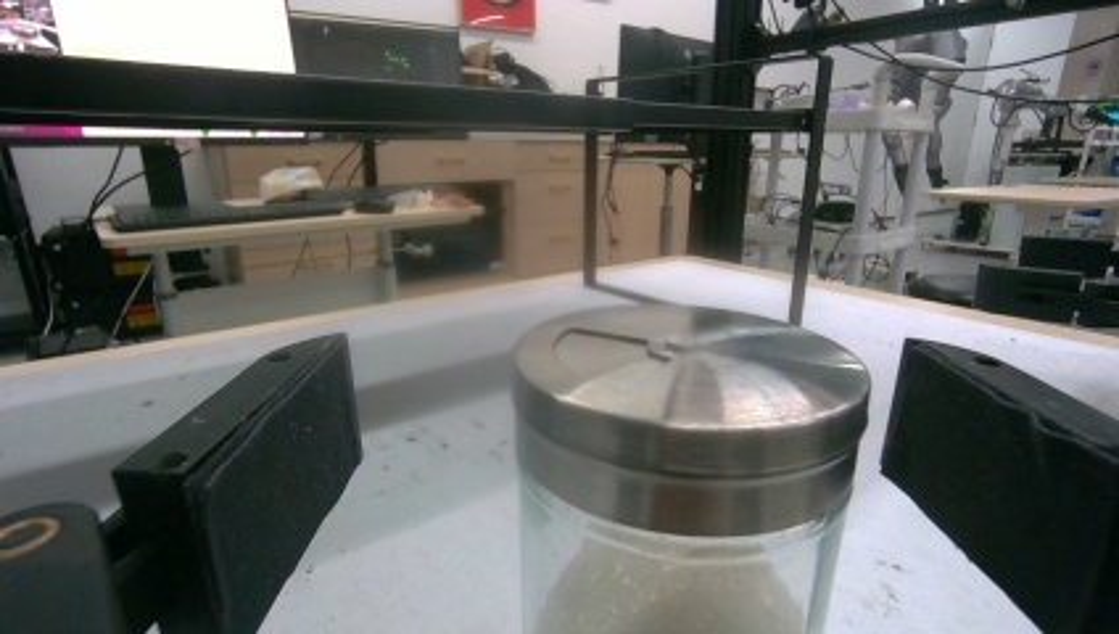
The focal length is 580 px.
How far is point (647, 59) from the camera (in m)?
1.885
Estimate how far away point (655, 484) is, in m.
0.063
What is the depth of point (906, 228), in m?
1.709
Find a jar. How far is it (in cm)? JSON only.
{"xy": [692, 405], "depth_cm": 6.6}
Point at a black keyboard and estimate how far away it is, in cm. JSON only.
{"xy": [199, 215], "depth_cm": 118.9}
